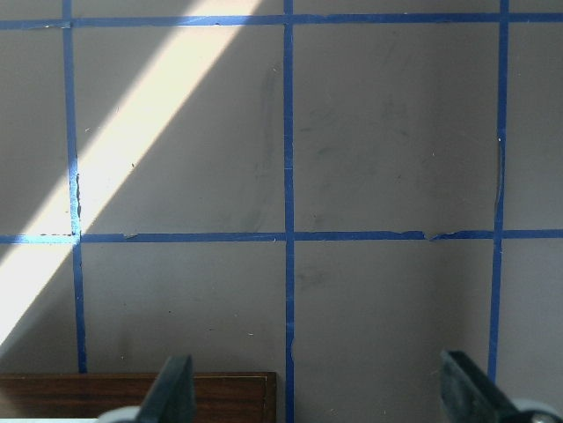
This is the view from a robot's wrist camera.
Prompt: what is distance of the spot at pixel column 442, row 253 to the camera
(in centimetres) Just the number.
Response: 46.4

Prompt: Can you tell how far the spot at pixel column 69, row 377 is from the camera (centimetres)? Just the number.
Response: 46.7

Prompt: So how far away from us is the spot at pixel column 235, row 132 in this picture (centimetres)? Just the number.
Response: 45.4

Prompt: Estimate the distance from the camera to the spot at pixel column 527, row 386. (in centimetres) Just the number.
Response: 47.8

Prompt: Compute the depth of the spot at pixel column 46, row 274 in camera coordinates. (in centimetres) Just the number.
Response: 46.8

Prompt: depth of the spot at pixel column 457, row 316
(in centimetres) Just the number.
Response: 47.1

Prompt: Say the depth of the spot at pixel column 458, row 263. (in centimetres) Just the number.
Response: 46.5

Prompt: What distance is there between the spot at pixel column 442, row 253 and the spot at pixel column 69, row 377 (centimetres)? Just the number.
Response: 44.9

